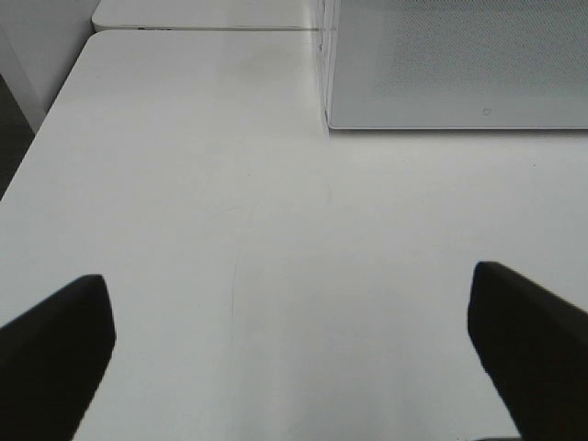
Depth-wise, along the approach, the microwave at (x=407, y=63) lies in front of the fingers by 41 cm.
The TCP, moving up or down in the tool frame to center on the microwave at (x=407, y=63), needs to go 4 cm up.
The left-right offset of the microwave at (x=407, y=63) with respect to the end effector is 13 cm to the right.
